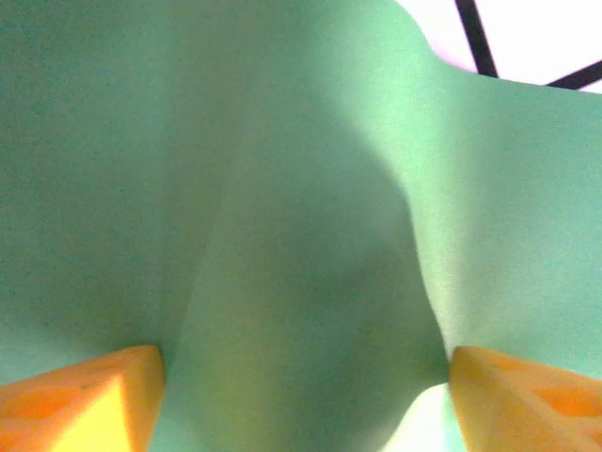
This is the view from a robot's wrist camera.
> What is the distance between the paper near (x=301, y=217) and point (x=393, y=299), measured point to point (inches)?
1.2 inches
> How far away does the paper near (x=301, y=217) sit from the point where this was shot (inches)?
3.4 inches
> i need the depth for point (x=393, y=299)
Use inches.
3.6 inches
